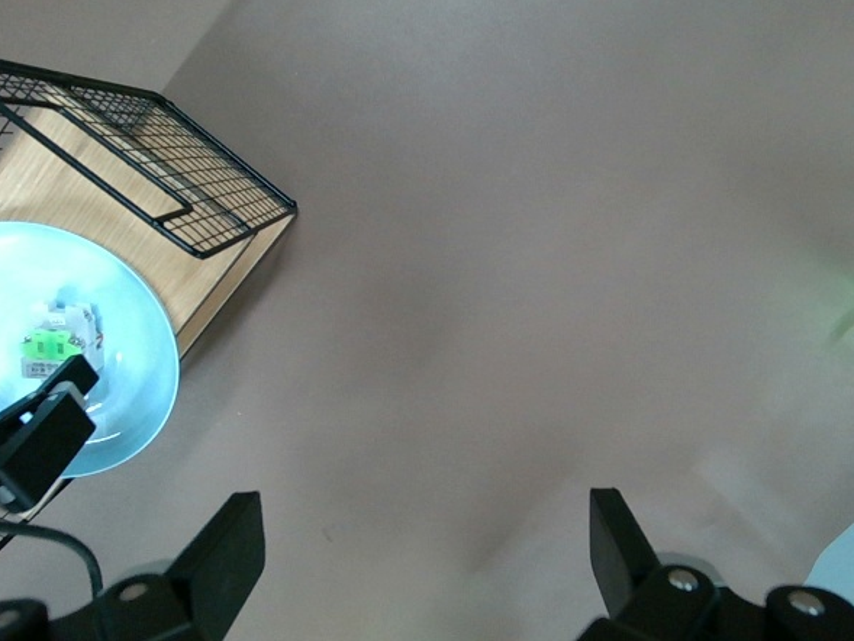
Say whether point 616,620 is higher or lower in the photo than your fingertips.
Lower
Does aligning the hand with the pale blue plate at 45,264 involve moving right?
No
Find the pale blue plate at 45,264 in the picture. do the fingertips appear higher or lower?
Lower
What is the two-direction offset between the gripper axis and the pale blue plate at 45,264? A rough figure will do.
0.27 metres to the left and 0.06 metres up
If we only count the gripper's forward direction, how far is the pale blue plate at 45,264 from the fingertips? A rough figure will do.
About 0.22 metres
